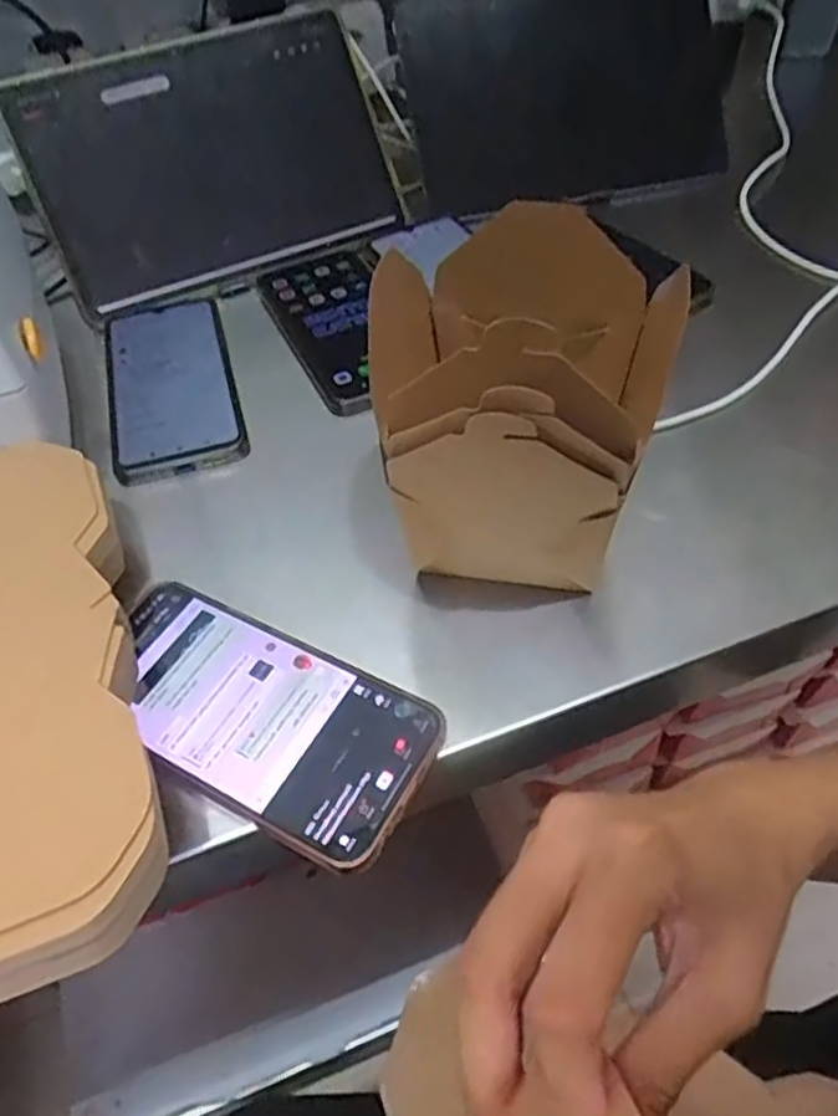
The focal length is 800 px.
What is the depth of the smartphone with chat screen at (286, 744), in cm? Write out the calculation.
Edges: (130, 615), (434, 761)
Physical size across the line of sight ≈ 14.6 cm
Size in the image = √((434 − 130)² + (761 − 615)²) = 337 px
Depth = focal length × physical size / size in the image = 800 × 14.6 / 337 = 34.7 cm
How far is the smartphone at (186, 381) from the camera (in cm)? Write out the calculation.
Edges: (146, 309), (183, 474)
Physical size across the line of sight ≈ 11.1 cm
Size in the image = √((183 − 146)² + (474 − 309)²) = 169 px
Depth = focal length × physical size / size in the image = 800 × 11.1 / 169 = 52.5 cm
